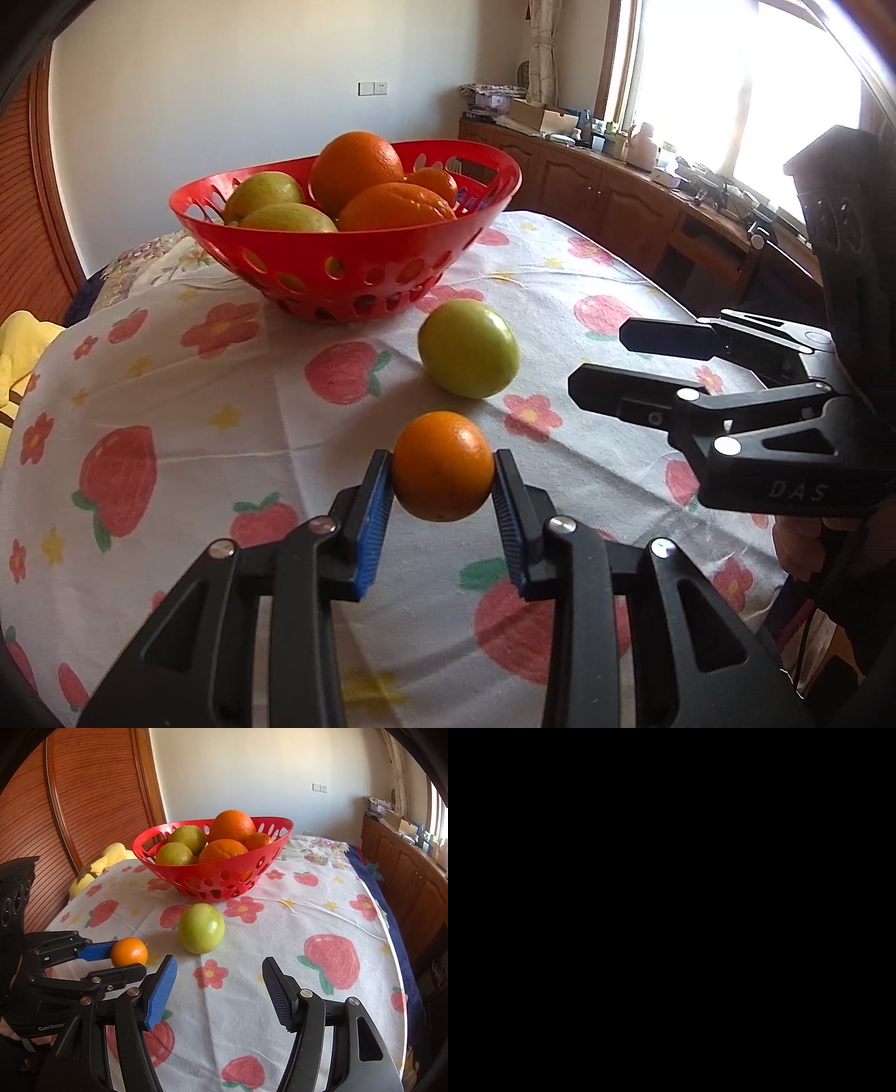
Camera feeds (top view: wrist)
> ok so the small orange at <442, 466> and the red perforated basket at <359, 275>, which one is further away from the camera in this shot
the red perforated basket
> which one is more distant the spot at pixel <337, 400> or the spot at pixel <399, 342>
the spot at pixel <399, 342>
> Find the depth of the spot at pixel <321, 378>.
approx. 195 mm
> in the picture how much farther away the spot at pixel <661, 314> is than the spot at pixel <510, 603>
approx. 164 mm
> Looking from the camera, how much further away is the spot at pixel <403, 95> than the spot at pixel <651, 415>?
approx. 1433 mm
